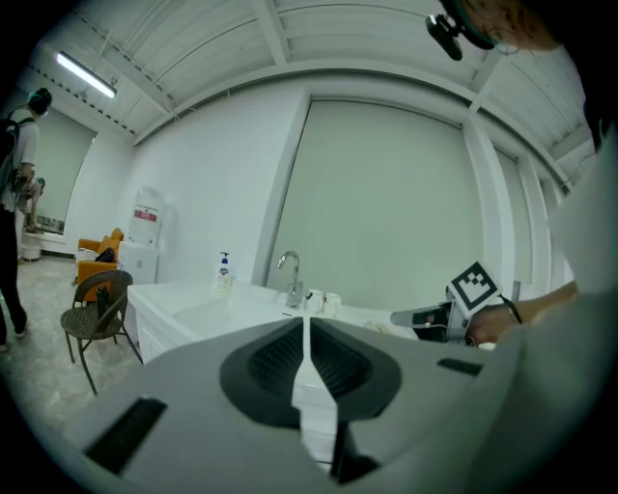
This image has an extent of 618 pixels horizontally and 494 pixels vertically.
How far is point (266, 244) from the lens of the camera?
87.5 cm

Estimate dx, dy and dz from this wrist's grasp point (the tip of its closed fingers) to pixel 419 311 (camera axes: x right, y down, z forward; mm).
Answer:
(177, 53, 87)

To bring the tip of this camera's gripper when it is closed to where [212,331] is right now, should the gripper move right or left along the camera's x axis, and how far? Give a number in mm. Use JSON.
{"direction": "left", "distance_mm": 385}

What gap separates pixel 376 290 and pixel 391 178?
753mm

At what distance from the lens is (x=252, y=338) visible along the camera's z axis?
70 mm

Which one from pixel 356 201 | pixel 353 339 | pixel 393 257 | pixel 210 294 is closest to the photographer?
pixel 353 339

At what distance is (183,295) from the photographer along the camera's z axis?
0.453m

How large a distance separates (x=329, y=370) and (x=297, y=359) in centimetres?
2.7

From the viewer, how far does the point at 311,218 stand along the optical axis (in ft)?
3.010

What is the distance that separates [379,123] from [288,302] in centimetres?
152.2

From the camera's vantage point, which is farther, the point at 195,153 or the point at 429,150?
the point at 195,153

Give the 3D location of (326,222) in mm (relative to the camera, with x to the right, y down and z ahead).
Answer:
(116, -156, 898)

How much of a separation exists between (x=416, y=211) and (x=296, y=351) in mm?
1064

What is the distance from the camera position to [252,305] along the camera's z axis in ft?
2.033

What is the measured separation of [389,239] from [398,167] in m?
0.551

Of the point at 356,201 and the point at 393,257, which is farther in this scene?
the point at 356,201

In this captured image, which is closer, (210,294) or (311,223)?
(210,294)

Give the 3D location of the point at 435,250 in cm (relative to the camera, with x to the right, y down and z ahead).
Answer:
(81.2, 2.1, 76.2)

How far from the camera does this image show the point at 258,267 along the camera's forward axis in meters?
0.821

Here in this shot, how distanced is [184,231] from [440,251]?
1810mm

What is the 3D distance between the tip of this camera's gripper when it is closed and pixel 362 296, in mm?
798

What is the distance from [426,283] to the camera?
2.451 feet

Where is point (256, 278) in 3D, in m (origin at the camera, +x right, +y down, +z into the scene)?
(-0.304, 0.183, 0.815)

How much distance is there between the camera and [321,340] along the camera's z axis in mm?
88

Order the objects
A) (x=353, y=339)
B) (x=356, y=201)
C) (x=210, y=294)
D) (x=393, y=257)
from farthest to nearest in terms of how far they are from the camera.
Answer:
(x=356, y=201) > (x=393, y=257) > (x=210, y=294) > (x=353, y=339)

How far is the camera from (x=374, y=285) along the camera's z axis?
0.803 meters

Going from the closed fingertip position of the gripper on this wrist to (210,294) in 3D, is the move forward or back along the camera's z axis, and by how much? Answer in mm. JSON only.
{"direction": "forward", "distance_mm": 461}
